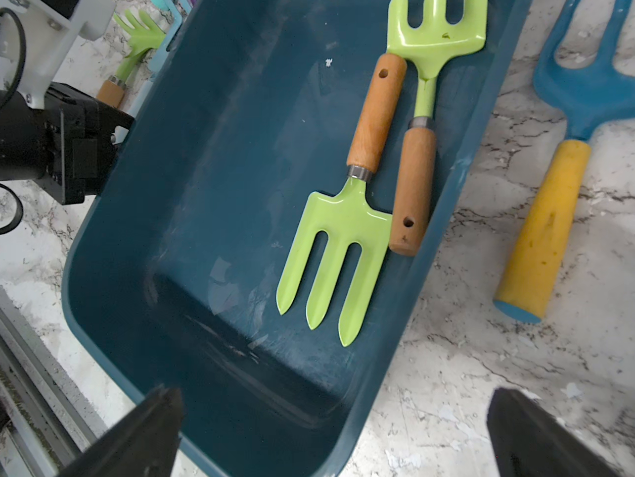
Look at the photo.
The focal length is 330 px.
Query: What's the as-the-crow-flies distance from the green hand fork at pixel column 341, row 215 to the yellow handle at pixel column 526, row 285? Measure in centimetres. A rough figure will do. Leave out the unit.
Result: 11
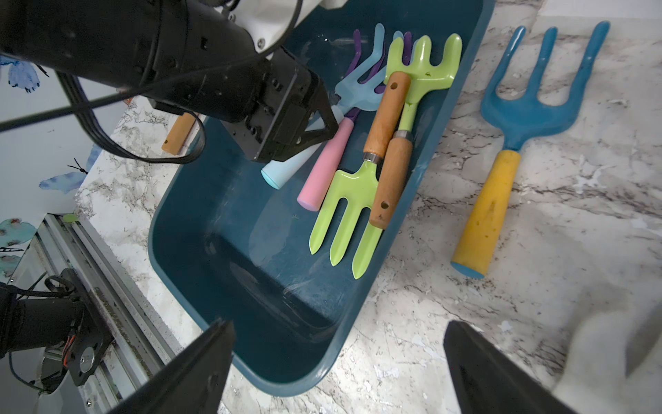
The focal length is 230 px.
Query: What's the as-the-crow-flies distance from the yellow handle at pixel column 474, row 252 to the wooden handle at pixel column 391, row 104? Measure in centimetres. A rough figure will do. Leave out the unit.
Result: 14
